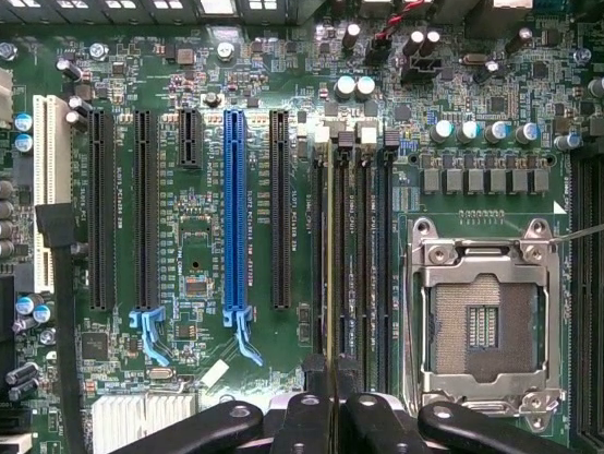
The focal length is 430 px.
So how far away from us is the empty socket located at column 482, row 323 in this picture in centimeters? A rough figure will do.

Relative to the camera, the empty socket located at column 482, row 323 sits at a depth of 20cm.

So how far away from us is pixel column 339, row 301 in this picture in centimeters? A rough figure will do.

Relative to the camera, pixel column 339, row 301 sits at a depth of 20cm.

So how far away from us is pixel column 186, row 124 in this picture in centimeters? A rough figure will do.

Relative to the camera, pixel column 186, row 124 sits at a depth of 19cm.

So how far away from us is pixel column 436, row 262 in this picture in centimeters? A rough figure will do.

Relative to the camera, pixel column 436, row 262 sits at a depth of 20cm.

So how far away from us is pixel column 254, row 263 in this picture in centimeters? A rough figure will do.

Relative to the camera, pixel column 254, row 263 sits at a depth of 20cm.

